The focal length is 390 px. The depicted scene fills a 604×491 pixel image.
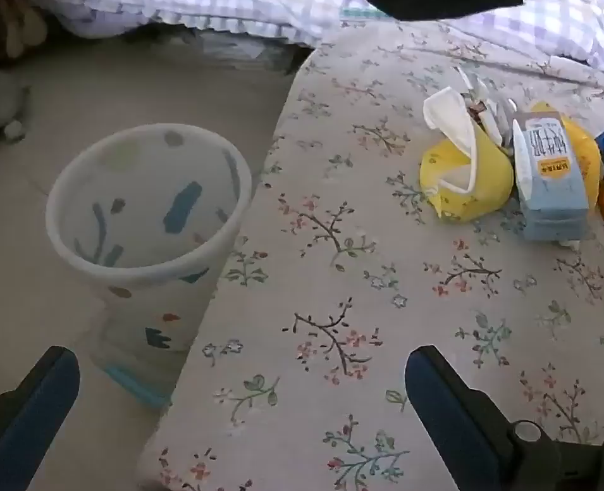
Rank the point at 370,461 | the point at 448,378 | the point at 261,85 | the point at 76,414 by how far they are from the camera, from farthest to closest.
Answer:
the point at 261,85
the point at 76,414
the point at 370,461
the point at 448,378

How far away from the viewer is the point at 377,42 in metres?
0.461

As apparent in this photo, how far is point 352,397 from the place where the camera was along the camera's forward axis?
197 mm

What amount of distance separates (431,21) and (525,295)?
40.9 cm

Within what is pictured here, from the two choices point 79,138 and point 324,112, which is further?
point 79,138

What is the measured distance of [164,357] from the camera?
0.390m

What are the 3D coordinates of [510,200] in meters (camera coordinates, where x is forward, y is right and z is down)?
(0.298, 0.180, -0.037)

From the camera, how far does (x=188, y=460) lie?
17.5 cm

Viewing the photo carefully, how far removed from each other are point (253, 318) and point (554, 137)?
10.61 inches

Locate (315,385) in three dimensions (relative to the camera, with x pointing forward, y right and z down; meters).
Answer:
(0.202, 0.009, 0.075)

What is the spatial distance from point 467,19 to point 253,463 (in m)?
0.553

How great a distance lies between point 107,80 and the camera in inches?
39.12

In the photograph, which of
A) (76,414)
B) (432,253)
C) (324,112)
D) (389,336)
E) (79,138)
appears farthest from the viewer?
(79,138)

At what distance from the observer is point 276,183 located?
30.3 cm

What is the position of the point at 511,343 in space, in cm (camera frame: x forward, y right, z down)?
(21.9, 13.7, 6.2)

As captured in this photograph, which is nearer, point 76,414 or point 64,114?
point 76,414

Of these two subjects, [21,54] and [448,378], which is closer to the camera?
[448,378]

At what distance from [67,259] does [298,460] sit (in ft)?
0.713

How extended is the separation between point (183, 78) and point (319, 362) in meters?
1.002

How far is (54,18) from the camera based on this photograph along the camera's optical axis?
1079 mm

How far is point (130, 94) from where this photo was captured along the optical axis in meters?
0.939

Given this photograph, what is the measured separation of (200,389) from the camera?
0.201 meters

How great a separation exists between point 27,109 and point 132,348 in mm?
975
